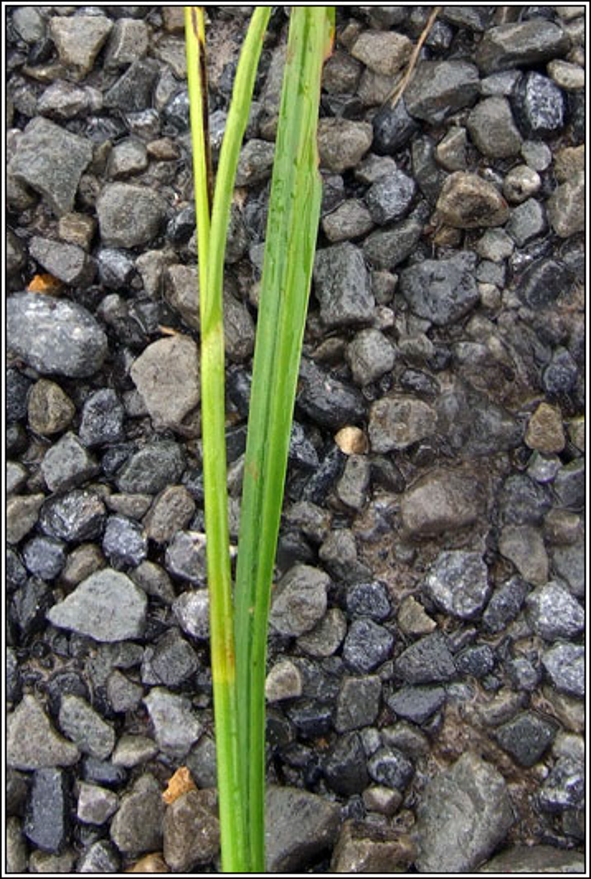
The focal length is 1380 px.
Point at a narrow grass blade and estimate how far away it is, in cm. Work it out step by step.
Position in the image: (212, 416)
Edges: (192, 7), (225, 871)
Apparent size = √((225 - 192)² + (871 - 7)²) = 865 px
True size ≈ 16.3 cm
Depth = focal length × true size / apparent size = 1380 × 16.3 / 865 = 26.0 cm
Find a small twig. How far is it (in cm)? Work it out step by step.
Position in the image: (413, 60)
Edges: (392, 108), (438, 7)
Apparent size = √((438 - 392)² + (108 - 7)²) = 111 px
True size ≈ 2.4 cm
Depth = focal length × true size / apparent size = 1380 × 2.4 / 111 = 29.8 cm
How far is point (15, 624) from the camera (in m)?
0.29
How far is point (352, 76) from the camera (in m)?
0.30
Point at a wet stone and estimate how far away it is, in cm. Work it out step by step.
Position in the image: (55, 335)
Edges: (7, 309), (101, 361)
Apparent size = √((101 - 7)² + (361 - 309)²) = 107 px
True size ≈ 2.3 cm
Depth = focal length × true size / apparent size = 1380 × 2.3 / 107 = 29.7 cm
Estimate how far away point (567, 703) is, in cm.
27.6
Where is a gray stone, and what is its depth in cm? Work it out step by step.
Position in the image: (463, 817)
Edges: (436, 871), (487, 764)
Apparent size = √((487 - 436)² + (871 - 764)²) = 119 px
True size ≈ 2.3 cm
Depth = focal length × true size / apparent size = 1380 × 2.3 / 119 = 26.7 cm
